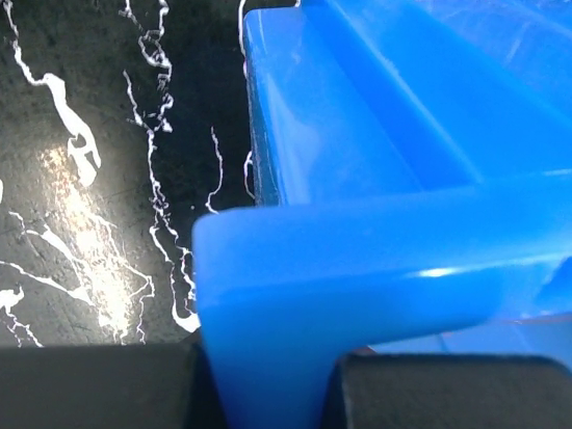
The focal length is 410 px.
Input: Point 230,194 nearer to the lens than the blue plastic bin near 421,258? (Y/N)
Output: N
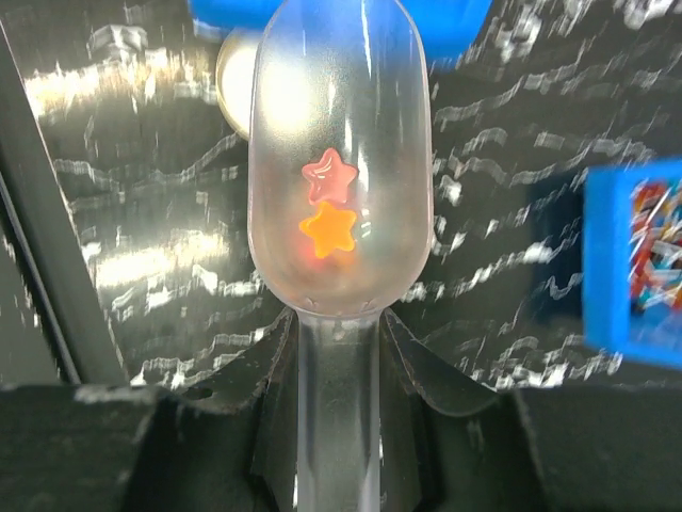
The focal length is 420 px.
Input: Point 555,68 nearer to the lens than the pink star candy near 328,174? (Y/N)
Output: N
